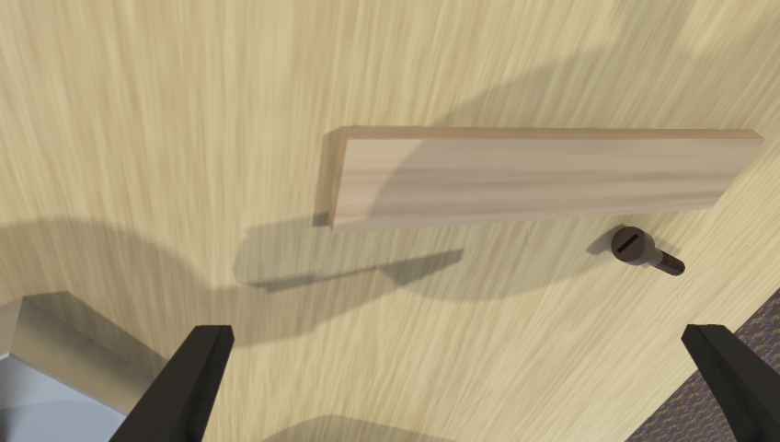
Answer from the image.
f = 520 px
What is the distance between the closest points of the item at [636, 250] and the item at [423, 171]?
around 0.7 centimetres
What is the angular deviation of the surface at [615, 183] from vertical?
around 90°
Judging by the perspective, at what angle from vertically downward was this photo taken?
around 47°
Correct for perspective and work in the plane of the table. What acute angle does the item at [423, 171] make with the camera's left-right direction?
around 12°
